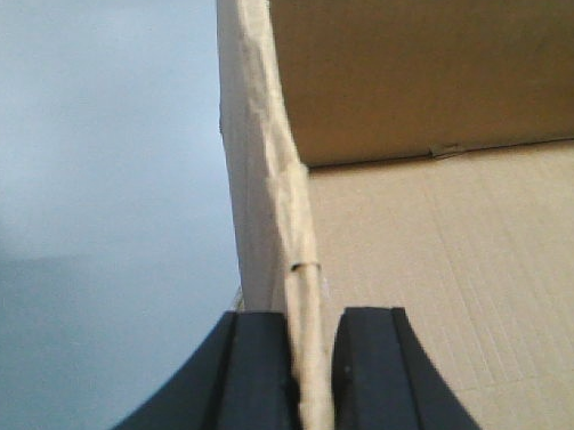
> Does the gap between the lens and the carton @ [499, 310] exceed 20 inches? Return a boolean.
False
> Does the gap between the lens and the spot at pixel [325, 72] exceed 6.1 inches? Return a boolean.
True
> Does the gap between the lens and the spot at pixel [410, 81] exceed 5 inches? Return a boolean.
True
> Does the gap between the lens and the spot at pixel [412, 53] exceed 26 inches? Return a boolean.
False
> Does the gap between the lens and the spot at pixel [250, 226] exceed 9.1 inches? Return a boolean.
False
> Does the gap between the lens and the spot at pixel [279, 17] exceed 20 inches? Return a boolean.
False
